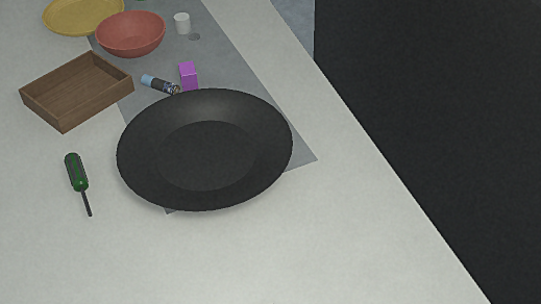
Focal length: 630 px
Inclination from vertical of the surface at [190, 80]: 1 deg
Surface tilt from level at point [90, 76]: 0 deg
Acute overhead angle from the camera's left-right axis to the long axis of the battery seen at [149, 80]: 29 deg
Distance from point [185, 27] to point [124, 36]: 11 centimetres
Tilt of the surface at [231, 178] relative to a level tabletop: 2 deg
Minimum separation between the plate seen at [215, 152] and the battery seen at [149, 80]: 2 centimetres
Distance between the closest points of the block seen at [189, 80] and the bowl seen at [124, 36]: 7 centimetres
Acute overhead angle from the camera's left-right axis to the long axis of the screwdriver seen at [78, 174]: 65 deg
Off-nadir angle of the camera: 45 deg
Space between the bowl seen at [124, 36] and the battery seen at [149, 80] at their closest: 5 centimetres
